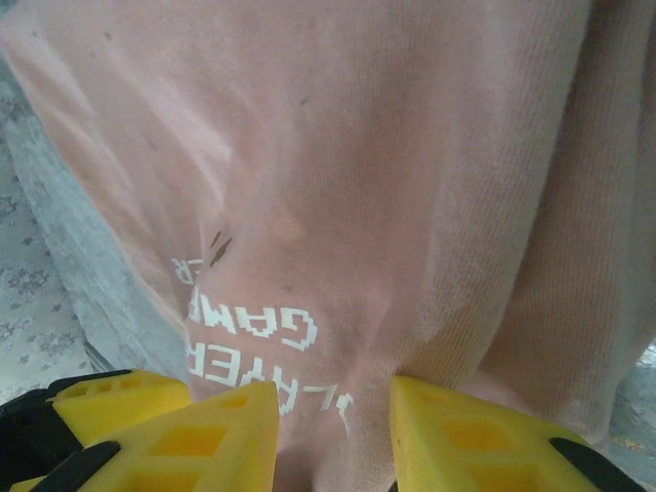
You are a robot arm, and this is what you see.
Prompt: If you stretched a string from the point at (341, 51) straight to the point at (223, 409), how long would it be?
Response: About 7.7 centimeters

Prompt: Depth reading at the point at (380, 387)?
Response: About 9.5 centimeters

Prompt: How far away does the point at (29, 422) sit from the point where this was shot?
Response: About 18.8 centimeters

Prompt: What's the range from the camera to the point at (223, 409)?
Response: About 7.6 centimeters

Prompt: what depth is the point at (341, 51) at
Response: About 8.6 centimeters

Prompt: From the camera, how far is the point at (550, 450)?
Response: About 6.0 centimeters

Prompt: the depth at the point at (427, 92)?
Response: About 7.9 centimeters

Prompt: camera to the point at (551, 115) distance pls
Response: About 6.6 centimeters

